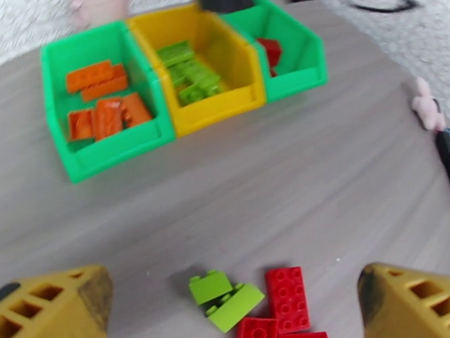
[request] Turn this photo upside down. Is the gripper then to the right or left of the red bricks?
[reply] Right
[request] Should a stitched panorama frame go on the left or right edge to reveal more space on the side of the gripper opposite the red bricks?
[reply] Left
